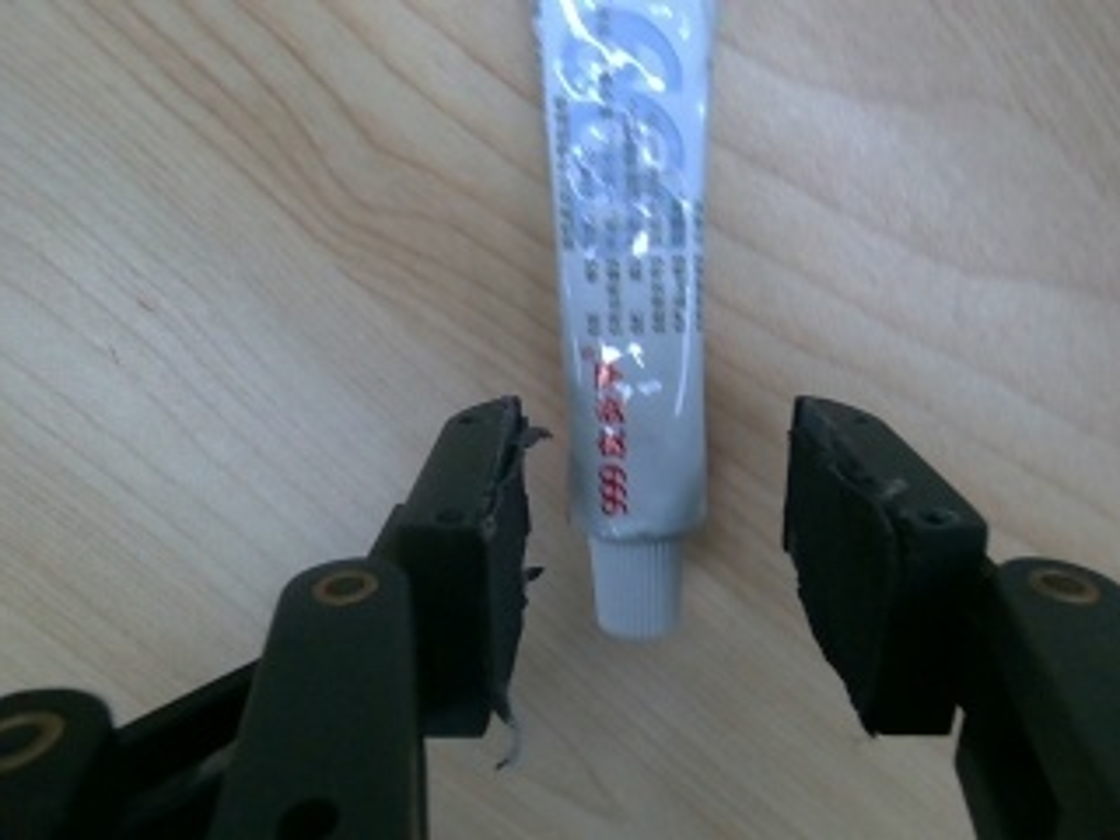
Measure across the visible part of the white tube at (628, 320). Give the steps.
Real span ~ 1.9 cm
Edges: (561, 320), (701, 320)
Span in pixels = 701 - 561 = 140 px
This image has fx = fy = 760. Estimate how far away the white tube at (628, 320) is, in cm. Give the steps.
Depth = focal length * real span / span in pixels = 760 * 1.9 / 140 = 10.3 cm
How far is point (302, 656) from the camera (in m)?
0.061
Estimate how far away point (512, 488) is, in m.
0.086
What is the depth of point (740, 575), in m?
0.134
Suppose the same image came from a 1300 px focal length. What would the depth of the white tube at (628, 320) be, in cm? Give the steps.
Depth = focal length * real span / span in pixels = 1300 * 1.9 / 140 = 17.6 cm
